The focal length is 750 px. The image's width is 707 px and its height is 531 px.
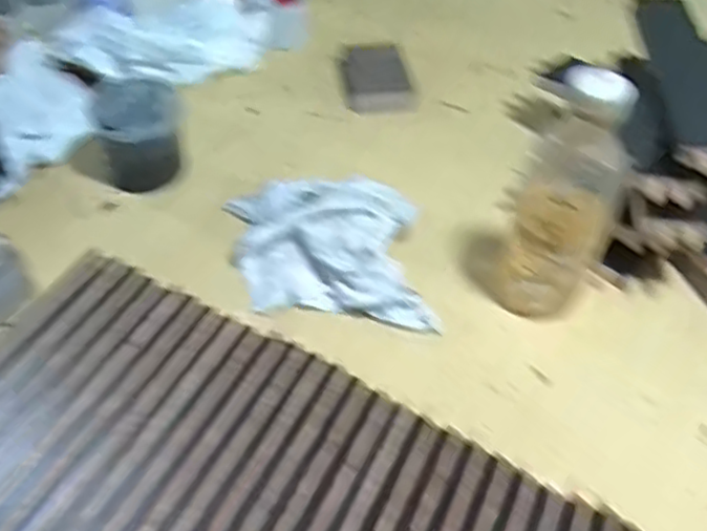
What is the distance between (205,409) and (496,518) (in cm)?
20.1

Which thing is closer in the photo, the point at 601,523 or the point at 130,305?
the point at 601,523

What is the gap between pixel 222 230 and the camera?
0.676 meters

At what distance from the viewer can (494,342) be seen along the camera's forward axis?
0.619m

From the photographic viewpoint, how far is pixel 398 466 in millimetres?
479

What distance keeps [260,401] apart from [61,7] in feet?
2.198

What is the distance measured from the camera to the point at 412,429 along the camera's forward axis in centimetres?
49.9

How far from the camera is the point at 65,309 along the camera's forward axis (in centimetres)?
55.4

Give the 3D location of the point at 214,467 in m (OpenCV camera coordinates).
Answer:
(-0.088, 0.128, 0.474)

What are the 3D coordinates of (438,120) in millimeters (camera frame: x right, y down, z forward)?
(94, -160, 822)

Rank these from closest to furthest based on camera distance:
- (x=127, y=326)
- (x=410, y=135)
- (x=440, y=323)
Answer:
1. (x=127, y=326)
2. (x=440, y=323)
3. (x=410, y=135)

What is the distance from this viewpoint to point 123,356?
0.527 meters

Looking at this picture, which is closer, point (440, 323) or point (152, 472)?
point (152, 472)

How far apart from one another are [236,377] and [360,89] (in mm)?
434

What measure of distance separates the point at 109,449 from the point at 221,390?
81 millimetres

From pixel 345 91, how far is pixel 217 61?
145 mm

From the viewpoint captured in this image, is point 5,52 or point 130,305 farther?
point 5,52

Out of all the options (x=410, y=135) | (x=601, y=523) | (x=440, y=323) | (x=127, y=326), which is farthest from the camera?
(x=410, y=135)

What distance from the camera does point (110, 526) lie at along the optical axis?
444 millimetres

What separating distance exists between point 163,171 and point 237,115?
0.110 m

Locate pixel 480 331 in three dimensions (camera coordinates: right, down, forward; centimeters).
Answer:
(10.7, 5.5, 62.8)

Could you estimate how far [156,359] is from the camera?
527 mm

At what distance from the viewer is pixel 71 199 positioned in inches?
27.31
